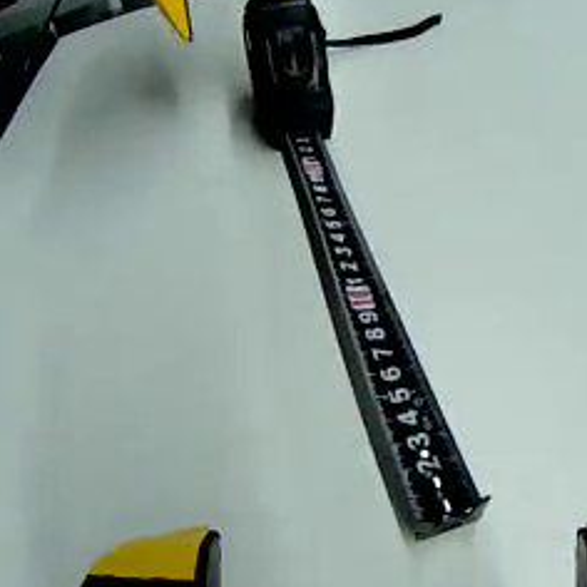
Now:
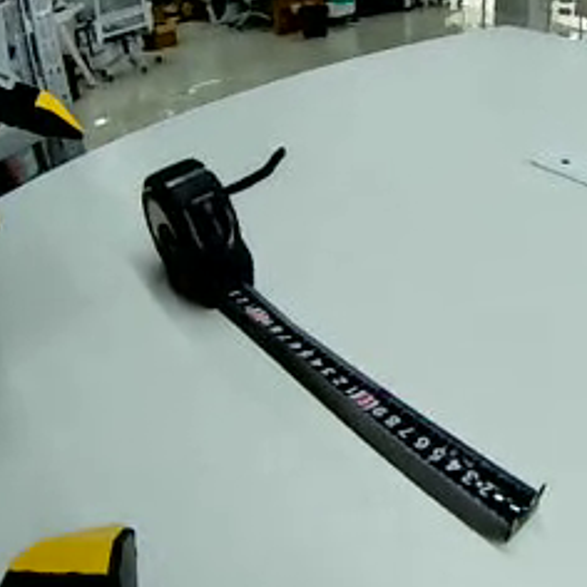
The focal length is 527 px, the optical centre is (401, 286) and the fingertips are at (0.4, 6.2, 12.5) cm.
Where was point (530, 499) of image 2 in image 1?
[469, 504]
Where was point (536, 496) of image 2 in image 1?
[476, 503]
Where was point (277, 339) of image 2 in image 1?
[314, 199]
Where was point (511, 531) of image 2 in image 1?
[427, 532]
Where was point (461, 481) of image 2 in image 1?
[404, 441]
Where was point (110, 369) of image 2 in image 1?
[153, 185]
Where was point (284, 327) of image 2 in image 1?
[331, 188]
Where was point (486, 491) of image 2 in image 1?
[426, 467]
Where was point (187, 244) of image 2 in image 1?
[265, 77]
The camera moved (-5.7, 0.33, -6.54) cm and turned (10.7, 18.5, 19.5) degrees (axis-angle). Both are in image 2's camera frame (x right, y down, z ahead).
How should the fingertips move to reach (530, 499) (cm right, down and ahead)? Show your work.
Same point in image 1: (469, 504)
Lens distortion: large, but it has little effect on this depth
Corrected for the turn = (469, 504) rotated by (-10.7, -18.5, -19.5) degrees = (392, 615)
Shift in x = 392 - 530 = -138 px
Pixels from centre = 392 - 401 = -9 px
Depth = (focal length * move right - pixels from centre * move ahead) / shift = (527 * (-5.7) - (-9) * (-6.54)) / (-138) = (-3003.9 - 58.86) / (-138) = -3062.76 / (-138) = 22.2 cm
Right of the camera: about 5.9 cm
Down from the camera: about 9.7 cm
Offset = (right, down, depth) - fingertips = (5.9, 9.7, 22.2) - (0.4, 6.2, 12.5) = (5.5, 3.5, 9.7) cm
Would closing now pinch that exact spot? no
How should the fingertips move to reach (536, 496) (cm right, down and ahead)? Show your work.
Same point in image 1: (476, 503)
Lens distortion: large, but it has little effect on this depth
Corrected for the turn = (476, 503) rotated by (-10.7, -18.5, -19.5) degrees = (398, 610)
Shift in x = 398 - 536 = -138 px
Pixels from centre = 398 - 401 = -3 px
Depth = (focal length * move right - pixels from centre * move ahead) / shift = (527 * (-5.7) - (-3) * (-6.54)) / (-138) = (-3003.9 - 19.62) / (-138) = -3023.52 / (-138) = 21.9 cm
Right of the camera: about 6.0 cm
Down from the camera: about 9.5 cm
Offset = (right, down, depth) - fingertips = (6.0, 9.5, 21.9) - (0.4, 6.2, 12.5) = (5.6, 3.3, 9.4) cm
Would closing now pinch that exact spot? no
